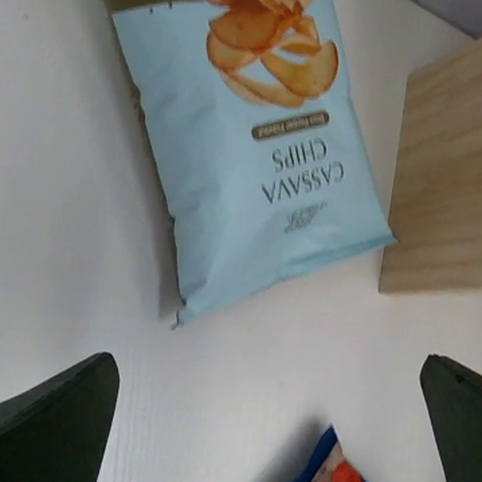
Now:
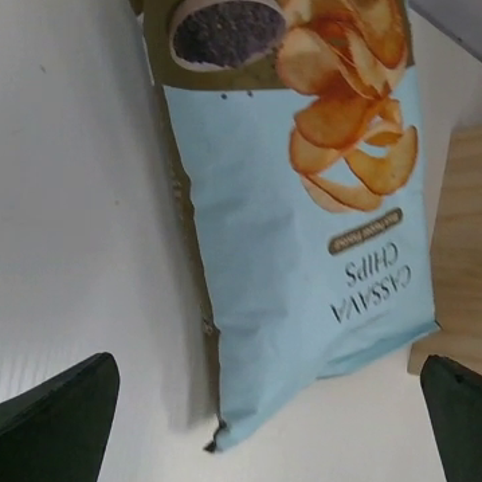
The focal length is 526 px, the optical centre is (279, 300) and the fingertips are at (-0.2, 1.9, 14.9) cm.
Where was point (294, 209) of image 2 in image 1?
[215, 99]
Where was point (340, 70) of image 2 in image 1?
out of view
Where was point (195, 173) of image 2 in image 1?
[140, 82]
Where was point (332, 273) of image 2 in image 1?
[258, 156]
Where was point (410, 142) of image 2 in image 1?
[329, 56]
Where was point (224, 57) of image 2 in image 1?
out of view
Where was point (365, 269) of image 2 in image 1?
[293, 157]
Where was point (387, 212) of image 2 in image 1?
[312, 112]
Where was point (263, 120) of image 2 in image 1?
[183, 26]
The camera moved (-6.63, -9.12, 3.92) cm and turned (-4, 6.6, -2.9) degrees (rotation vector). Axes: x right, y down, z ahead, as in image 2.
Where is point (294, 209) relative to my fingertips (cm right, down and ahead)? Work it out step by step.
Match in image 1: (215, 99)
Lens distortion: small
Without the rotation = (215, 99) rotated by (4, -6.6, 2.9) degrees = (161, 46)
Shift in y = 46 − 209 = -163 px
Pixels from centre = 46 − 300 = -254 px
Depth = (focal length × move down − pixels from centre × move ahead) / shift = (526 × (-9.12) − (-254) × 3.92) / (-163) = (-4797.12 − (-995.68)) / (-163) = -3801.44 / (-163) = 23.3 cm
Right of the camera = (x − centre x) × depth / focal length = (294 − 279) × 23.3 / 526 = 0.7 cm
Down from the camera = (y − centre y) × depth / focal length = (209 − 300) × 23.3 / 526 = -4.0 cm
From the fingertips = (right, down, depth) − fingertips = (0.7, -4.0, 23.3) − (-0.2, 1.9, 14.9) = (0.9, -5.9, 8.4) cm
Would the fingertips close on that exact spot? no
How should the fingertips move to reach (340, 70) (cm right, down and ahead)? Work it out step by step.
Match in image 1: out of view, so can't triangulate
Depth by eye ≈ 23.0 cm
Right of the camera = (x − centre x) × depth / focal length = (340 − 279) × 23.0 / 526 = 2.7 cm
Down from the camera = (y − centre y) × depth / focal length = (70 − 300) × 23.0 / 526 = -10.1 cm
From the fingertips = (right, down, depth) − fingertips = (2.7, -10.1, 23.0) − (-0.2, 1.9, 14.9) = (2.9, -12.0, 8.1) cm
Would the fingertips close on that exact spot? no
